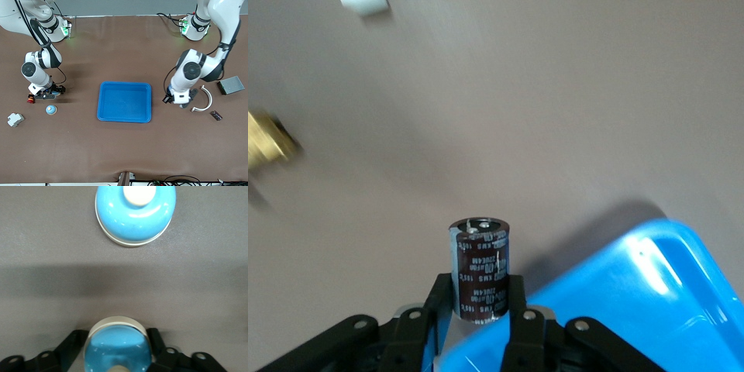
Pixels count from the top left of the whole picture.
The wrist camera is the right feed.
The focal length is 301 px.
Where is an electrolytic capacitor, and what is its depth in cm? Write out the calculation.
Location: (480, 267)
Edges: (479, 217), (479, 324)
Apparent size = 324 - 217 = 107 px
Actual size: about 5.3 cm
Distance = focal length * actual size / apparent size = 301 * 5.3 / 107 = 14.9 cm
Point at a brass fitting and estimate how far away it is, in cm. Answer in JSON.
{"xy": [268, 143], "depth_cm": 23.2}
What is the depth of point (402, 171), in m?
0.26
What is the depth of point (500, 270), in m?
0.15
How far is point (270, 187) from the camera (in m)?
0.26
